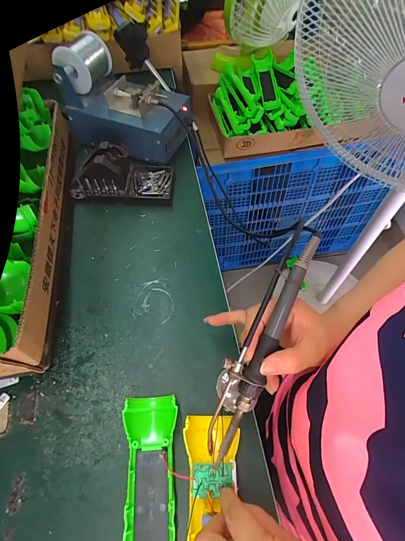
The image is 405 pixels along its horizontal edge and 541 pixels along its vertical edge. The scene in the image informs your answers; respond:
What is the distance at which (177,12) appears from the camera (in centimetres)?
62.4

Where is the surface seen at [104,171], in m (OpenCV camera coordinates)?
(-0.142, -0.143, 0.423)

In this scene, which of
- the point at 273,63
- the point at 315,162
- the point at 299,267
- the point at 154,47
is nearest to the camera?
the point at 299,267

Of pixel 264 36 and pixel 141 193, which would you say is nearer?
pixel 141 193

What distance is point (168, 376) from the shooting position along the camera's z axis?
1.095ft

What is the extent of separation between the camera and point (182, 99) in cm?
49.1

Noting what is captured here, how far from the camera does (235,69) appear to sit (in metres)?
0.76

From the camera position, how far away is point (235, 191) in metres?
0.86

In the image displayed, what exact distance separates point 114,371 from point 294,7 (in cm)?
90.8

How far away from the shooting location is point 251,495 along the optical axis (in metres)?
0.30

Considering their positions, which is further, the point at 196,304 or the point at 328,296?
the point at 328,296

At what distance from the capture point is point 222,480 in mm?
258

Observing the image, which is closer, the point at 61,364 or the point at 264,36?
the point at 61,364

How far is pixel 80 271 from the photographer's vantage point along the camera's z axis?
15.94 inches

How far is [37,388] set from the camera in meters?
0.32

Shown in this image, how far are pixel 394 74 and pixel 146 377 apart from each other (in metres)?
0.45

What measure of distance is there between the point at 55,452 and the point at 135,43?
0.56 metres

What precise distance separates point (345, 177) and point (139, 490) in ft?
3.07

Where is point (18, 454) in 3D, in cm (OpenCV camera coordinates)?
(-18.3, 18.2, 29.1)

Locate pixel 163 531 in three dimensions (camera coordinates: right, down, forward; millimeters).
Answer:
(-34, 227, 256)

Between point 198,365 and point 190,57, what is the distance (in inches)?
34.35

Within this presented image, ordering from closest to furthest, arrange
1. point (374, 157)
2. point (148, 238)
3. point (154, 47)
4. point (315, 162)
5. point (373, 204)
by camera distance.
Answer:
1. point (148, 238)
2. point (374, 157)
3. point (154, 47)
4. point (315, 162)
5. point (373, 204)

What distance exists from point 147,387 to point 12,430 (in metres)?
0.14
